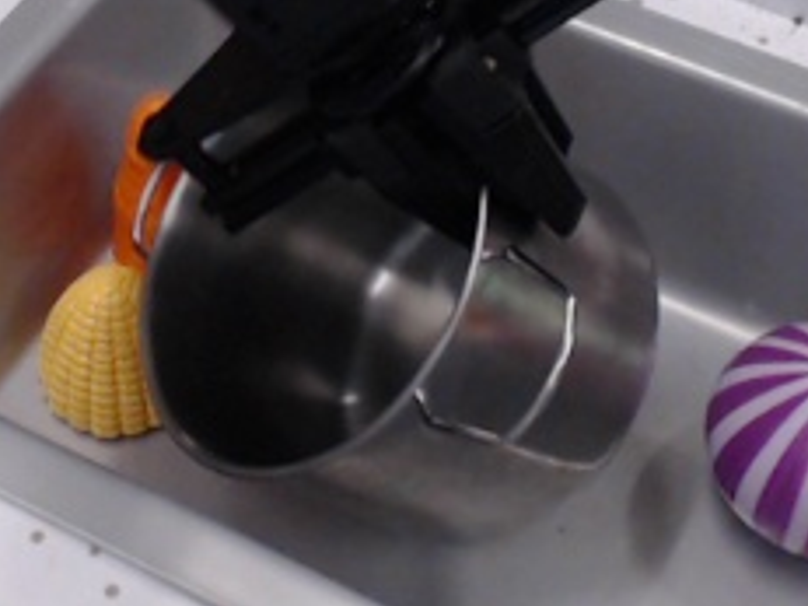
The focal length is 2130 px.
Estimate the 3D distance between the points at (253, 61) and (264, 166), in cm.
2.3
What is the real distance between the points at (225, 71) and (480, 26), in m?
0.051
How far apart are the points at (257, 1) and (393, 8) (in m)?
0.025
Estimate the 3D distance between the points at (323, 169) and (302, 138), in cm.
0.9
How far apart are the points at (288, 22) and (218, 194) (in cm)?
5.1
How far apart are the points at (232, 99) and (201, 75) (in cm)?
1.5
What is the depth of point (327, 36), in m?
0.394
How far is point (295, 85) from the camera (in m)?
0.401
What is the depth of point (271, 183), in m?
0.425
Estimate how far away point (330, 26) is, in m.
0.392
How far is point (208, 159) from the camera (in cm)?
42.6
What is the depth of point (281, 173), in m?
0.424
